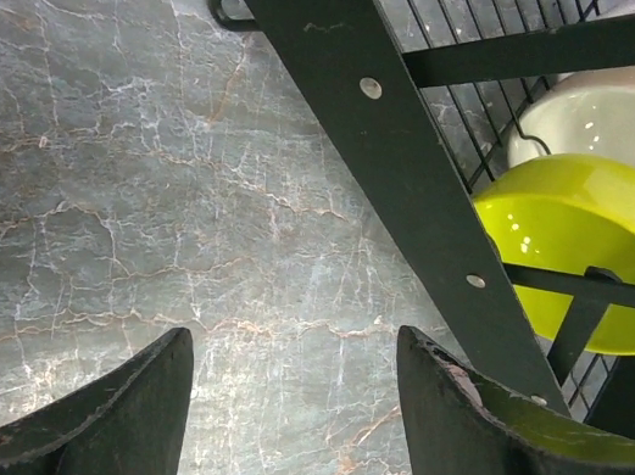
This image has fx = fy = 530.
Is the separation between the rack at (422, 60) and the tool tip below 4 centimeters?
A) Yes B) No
B)
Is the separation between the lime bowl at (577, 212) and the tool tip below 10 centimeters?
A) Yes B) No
B)
